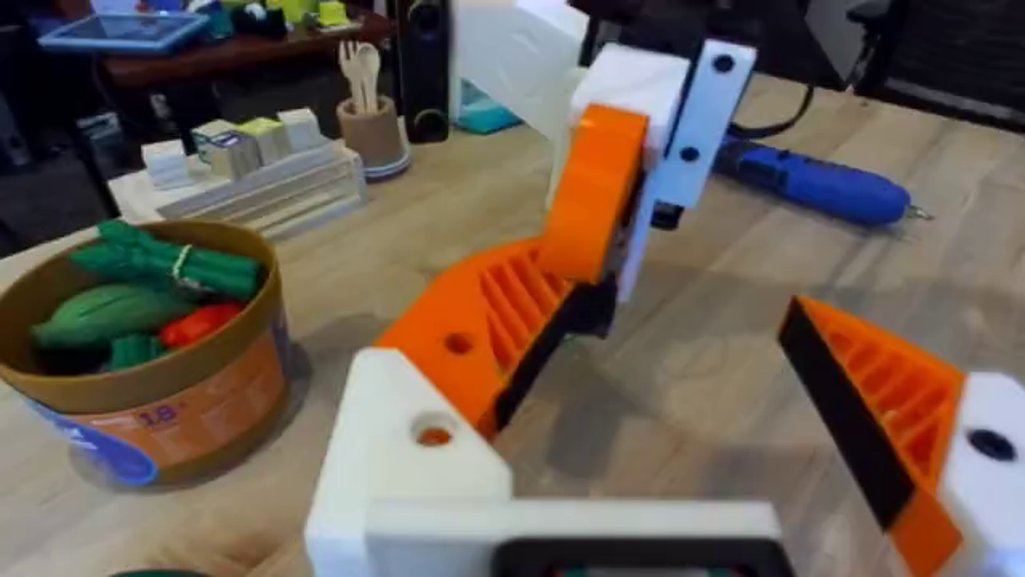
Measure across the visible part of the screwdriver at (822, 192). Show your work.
True size ≈ 4.5 cm
Endpoints: (817, 211), (831, 163)
Size in the image = √((831 - 817)² + (211 - 163)²) = 50 px
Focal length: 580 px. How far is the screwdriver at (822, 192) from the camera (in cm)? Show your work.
Depth = focal length × true size / size in the image = 580 × 4.5 / 50 = 52.2 cm
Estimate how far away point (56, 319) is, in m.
0.31
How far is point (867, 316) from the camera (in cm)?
44.4
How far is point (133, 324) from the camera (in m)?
0.33
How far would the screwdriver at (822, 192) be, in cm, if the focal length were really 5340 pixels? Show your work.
Depth = focal length × true size / size in the image = 5340 × 4.5 / 50 = 480.6 cm
